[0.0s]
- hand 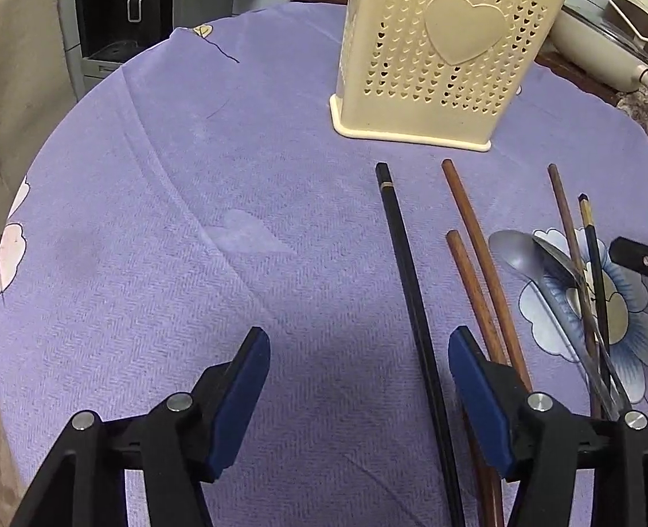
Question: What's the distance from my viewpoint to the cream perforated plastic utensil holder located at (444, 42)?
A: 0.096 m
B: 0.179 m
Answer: B

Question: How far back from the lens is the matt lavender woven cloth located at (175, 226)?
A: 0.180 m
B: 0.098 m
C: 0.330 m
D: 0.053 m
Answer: A

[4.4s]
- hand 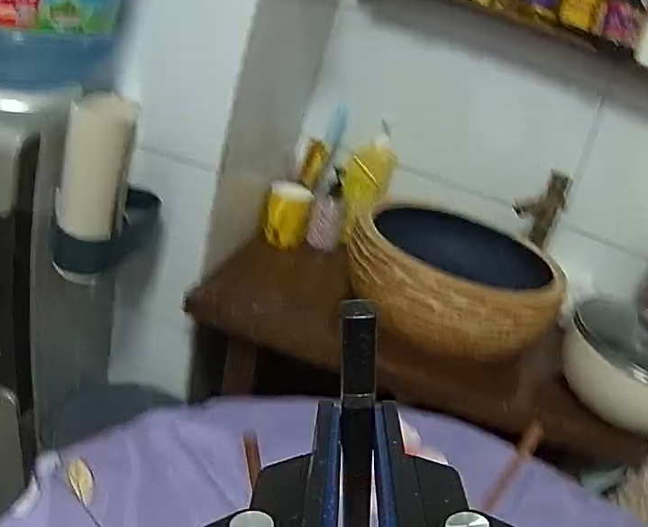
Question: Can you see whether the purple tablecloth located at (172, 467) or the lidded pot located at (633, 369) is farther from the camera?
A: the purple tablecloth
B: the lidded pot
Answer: B

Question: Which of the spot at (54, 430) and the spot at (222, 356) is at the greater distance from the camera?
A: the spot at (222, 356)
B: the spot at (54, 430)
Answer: A

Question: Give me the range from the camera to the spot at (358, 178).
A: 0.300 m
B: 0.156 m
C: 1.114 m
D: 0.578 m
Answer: C

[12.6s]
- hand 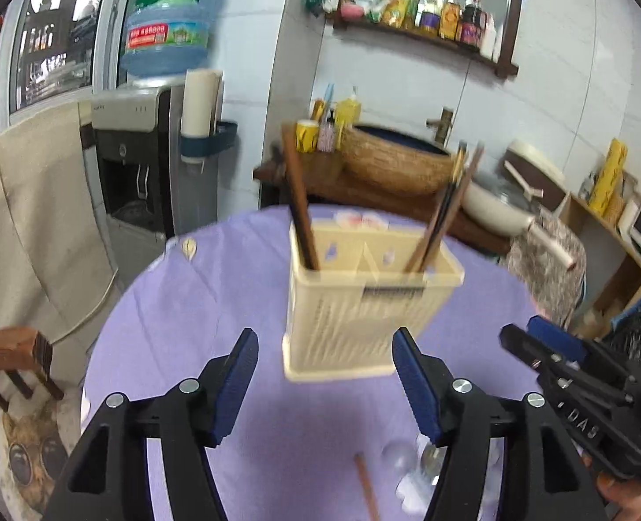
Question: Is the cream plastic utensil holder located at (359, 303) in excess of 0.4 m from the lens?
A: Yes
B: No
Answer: B

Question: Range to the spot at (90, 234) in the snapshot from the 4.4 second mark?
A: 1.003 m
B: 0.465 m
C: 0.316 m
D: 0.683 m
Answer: D

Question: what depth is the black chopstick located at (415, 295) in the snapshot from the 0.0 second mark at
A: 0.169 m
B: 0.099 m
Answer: A

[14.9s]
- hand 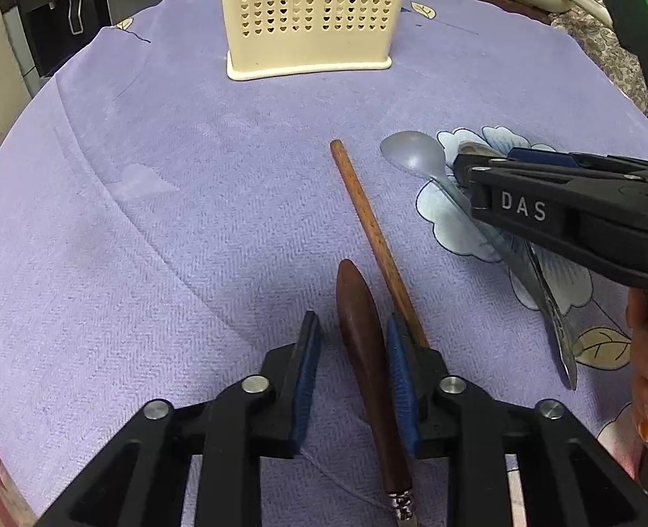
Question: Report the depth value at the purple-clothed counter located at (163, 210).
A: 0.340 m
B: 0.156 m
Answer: B

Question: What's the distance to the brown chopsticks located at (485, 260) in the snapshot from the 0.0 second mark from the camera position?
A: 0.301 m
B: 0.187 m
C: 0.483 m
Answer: B

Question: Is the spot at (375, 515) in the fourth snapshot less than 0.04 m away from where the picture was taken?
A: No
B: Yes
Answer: A

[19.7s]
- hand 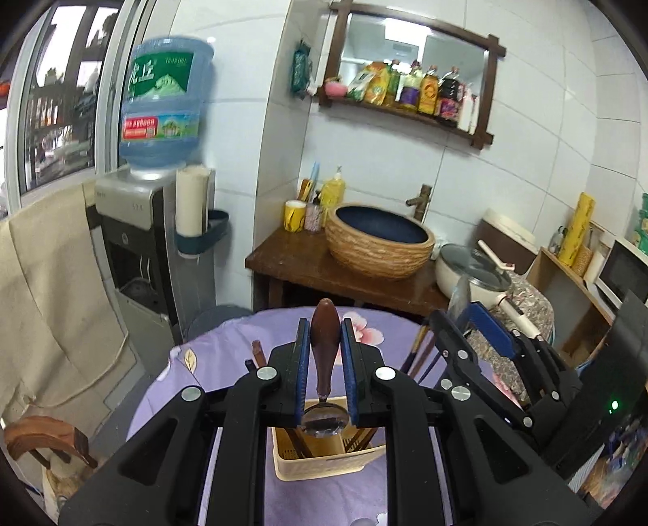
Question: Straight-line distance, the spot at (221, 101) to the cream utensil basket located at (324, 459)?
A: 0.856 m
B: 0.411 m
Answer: A

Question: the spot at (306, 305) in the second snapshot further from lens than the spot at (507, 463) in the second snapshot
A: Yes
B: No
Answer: A

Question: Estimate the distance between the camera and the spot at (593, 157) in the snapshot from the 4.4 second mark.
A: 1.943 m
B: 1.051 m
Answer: B

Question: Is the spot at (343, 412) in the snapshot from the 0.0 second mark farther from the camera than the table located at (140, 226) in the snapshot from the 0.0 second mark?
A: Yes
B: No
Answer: B

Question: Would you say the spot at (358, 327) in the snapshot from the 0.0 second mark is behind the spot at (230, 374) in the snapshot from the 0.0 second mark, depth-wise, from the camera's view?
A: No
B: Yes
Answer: B

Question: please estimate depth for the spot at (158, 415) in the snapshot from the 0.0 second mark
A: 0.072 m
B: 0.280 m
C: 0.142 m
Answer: A

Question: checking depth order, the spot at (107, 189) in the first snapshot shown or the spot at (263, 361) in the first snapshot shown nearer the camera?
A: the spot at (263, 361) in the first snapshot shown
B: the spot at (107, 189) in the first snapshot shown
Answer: A

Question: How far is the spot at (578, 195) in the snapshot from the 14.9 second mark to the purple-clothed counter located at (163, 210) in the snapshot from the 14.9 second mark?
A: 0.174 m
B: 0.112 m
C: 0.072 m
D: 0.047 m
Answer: A

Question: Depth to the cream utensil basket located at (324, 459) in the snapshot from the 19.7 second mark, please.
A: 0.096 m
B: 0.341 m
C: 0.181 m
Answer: C

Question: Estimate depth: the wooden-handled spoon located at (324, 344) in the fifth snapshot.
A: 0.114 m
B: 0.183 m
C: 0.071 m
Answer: A

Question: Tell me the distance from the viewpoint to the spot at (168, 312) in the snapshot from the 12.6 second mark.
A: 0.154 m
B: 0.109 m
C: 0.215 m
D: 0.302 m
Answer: D

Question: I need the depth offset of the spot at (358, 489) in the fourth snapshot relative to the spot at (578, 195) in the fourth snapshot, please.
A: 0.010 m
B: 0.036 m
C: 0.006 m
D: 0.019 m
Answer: B

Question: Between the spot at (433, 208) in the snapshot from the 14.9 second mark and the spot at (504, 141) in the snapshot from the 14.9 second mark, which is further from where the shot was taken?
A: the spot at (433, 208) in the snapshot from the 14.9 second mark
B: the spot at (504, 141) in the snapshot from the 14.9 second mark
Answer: B

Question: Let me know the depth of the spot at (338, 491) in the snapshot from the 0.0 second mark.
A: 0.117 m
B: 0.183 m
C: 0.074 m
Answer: A

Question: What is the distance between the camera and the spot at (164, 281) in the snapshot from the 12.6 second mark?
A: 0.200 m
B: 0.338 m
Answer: B

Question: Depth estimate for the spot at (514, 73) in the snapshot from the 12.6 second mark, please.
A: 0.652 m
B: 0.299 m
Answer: A

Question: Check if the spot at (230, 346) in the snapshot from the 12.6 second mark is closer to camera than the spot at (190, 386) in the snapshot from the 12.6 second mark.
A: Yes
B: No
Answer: B

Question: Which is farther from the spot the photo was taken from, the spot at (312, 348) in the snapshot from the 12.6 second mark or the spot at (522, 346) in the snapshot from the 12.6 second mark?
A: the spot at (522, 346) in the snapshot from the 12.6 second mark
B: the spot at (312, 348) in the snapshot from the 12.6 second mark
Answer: B

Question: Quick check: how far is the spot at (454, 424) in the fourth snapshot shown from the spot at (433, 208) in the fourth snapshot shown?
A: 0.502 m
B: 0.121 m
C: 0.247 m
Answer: B

